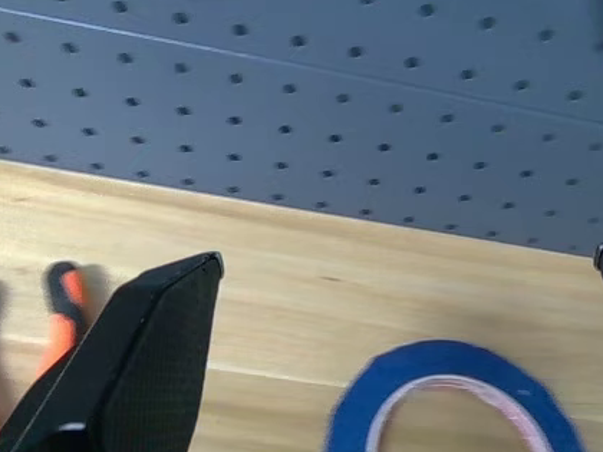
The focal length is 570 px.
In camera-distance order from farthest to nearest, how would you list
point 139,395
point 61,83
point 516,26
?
1. point 61,83
2. point 516,26
3. point 139,395

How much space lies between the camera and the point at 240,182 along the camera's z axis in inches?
12.51

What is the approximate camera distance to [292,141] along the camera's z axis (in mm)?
288

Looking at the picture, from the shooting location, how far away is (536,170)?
0.280 meters

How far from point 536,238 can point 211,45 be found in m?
0.210

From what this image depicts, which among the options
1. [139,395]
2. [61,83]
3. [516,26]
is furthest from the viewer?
[61,83]

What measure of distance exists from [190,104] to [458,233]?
0.167 metres

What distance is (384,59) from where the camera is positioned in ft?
0.798

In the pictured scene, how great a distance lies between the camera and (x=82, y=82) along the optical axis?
275 millimetres

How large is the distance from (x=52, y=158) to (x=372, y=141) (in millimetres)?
179

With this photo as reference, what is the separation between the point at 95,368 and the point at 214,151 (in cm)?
23.9

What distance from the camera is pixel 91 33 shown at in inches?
9.99

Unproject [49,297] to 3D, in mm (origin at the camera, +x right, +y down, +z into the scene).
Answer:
(-114, 33, 267)

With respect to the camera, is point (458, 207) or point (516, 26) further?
point (458, 207)

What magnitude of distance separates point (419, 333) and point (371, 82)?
127 millimetres

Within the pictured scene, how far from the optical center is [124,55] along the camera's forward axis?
26.3cm

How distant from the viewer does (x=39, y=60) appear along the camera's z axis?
26.9 cm

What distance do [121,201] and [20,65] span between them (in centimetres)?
8.5

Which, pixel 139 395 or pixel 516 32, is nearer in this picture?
pixel 139 395

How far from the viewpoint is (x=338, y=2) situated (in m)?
0.226

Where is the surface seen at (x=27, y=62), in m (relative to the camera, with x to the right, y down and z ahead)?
(-0.126, -0.076, 0.270)

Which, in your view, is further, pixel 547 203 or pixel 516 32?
pixel 547 203

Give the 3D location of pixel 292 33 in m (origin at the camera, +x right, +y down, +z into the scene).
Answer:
(-0.004, -0.082, 0.241)
